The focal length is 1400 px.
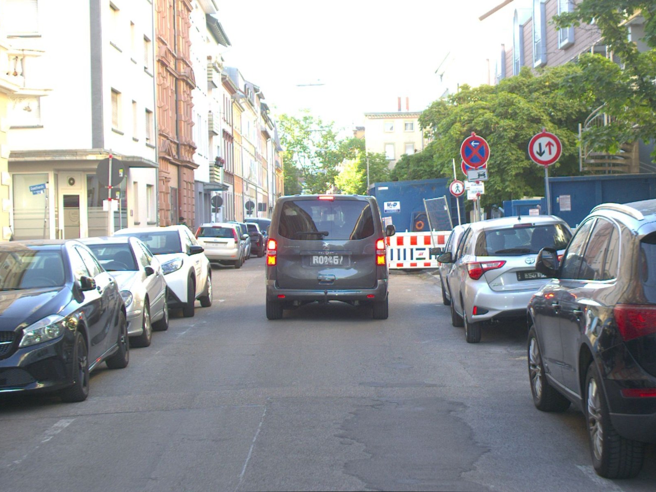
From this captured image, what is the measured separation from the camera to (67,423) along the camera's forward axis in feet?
37.6

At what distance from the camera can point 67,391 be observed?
11.9m

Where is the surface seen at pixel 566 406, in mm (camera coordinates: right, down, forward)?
(1880, 1258, 11036)

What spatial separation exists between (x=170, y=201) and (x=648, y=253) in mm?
46950

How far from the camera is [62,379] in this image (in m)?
11.8

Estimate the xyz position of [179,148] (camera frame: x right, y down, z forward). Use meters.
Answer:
(-5.85, -3.81, 55.44)

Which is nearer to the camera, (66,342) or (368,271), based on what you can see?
(66,342)

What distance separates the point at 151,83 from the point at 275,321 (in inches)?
1203

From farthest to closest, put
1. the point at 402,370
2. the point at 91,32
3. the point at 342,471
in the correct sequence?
the point at 91,32
the point at 402,370
the point at 342,471

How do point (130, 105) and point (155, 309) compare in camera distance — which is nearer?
point (155, 309)

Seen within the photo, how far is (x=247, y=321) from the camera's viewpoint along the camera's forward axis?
69.5 feet

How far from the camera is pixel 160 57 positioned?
5380 centimetres

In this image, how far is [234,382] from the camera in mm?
13418

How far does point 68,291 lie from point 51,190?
28.1m

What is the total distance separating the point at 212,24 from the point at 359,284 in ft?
181

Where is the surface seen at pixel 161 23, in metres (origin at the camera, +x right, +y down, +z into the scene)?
(-6.32, -8.40, 53.43)

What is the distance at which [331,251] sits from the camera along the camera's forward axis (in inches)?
803

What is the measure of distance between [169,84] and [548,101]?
834 inches

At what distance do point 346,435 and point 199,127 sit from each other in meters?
54.5

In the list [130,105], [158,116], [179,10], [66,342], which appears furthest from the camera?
[179,10]

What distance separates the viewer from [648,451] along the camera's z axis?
820 centimetres

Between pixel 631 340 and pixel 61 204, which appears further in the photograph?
pixel 61 204

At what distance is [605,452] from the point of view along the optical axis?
27.9 feet
